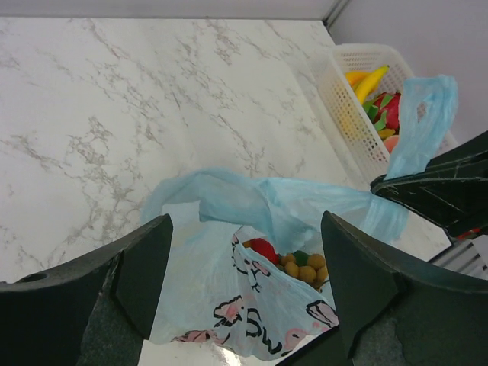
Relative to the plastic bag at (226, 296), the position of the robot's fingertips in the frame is higher.
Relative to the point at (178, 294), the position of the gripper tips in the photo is higher.
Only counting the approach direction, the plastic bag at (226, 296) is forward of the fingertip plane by 1.7 centimetres.
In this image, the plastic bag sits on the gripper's left.
